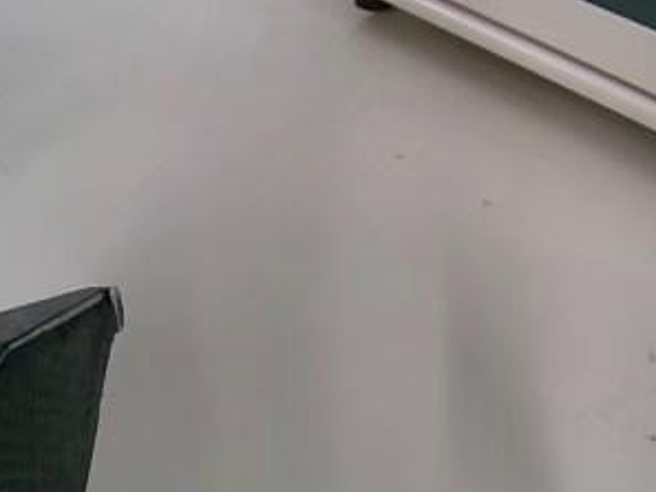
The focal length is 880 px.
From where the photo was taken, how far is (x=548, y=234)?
0.25 m

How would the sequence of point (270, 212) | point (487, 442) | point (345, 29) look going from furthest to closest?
point (345, 29) → point (270, 212) → point (487, 442)

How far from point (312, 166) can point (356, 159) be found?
0.01 metres

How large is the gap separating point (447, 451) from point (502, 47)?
15.2 centimetres

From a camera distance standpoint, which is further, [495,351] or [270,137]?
[270,137]

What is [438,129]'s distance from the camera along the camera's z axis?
0.31 m

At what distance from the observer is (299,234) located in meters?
0.25

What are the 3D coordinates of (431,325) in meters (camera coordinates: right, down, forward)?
(0.026, 0.020, 0.221)

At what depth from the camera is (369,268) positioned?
0.24m

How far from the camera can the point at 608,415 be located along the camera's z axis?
0.19m

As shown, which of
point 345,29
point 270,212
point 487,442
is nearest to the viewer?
point 487,442

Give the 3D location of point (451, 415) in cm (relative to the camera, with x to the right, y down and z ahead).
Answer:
(2.8, 3.8, 19.5)

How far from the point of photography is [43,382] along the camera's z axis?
81mm

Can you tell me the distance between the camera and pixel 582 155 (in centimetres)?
28.8

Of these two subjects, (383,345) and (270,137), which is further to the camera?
(270,137)

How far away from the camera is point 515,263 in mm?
242

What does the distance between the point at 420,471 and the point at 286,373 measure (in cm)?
4.2

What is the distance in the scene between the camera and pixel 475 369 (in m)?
0.21

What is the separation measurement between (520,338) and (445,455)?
0.143ft

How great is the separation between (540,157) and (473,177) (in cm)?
2.7

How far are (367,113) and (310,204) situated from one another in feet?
0.20

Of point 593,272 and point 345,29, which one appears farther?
point 345,29

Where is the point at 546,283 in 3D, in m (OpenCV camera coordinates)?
(0.059, 0.010, 0.234)
